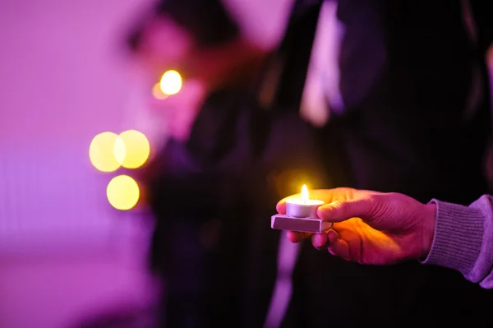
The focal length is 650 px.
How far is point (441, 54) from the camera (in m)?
0.908
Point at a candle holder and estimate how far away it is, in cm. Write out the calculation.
Pixel: (301, 215)
Endpoints: (270, 218), (330, 222)
Span in pixels = sqrt((330 - 270)**2 + (222 - 218)**2) = 60 px
Physical span ~ 6.0 cm
Depth = focal length * physical span / span in pixels = 650 * 6.0 / 60 = 65.0 cm
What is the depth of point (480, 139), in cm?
95.6
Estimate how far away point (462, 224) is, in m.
0.716
